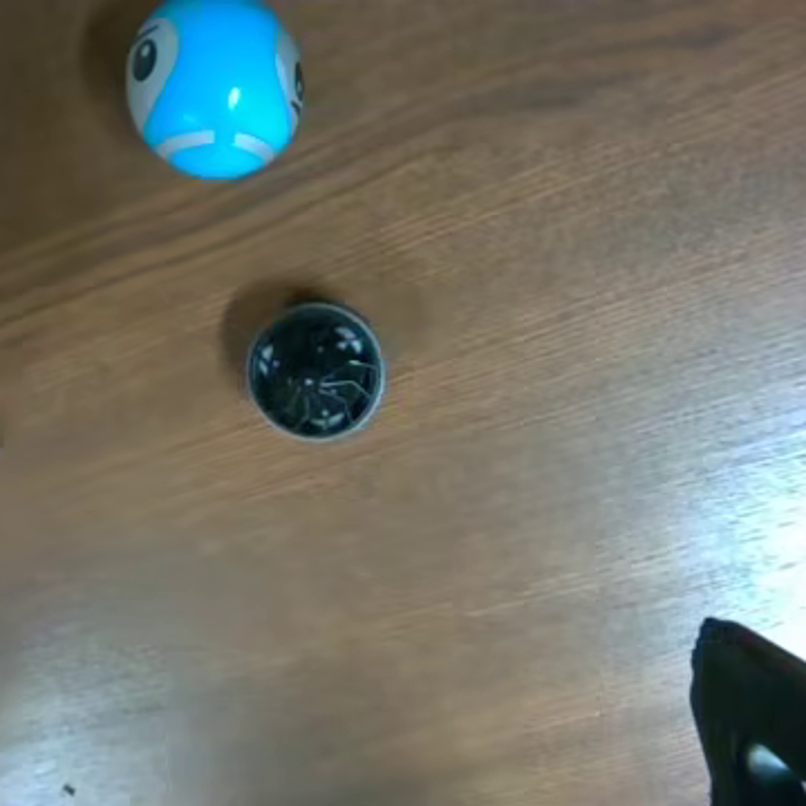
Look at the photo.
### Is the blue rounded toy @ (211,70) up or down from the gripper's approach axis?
up

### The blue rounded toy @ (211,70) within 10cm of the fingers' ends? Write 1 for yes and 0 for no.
0

